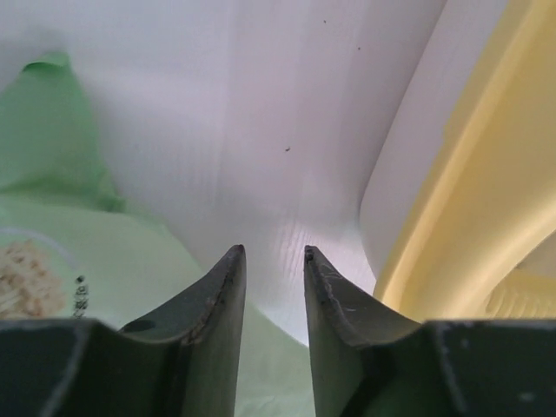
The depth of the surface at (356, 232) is 0.268m.
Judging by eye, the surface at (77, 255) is 0.135m from the camera.
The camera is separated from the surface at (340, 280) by 0.105m.
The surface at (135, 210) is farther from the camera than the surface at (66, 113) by 0.047m.
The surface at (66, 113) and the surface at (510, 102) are 0.184m apart.
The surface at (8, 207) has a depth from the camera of 0.130m.
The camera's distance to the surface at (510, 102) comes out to 0.145m.
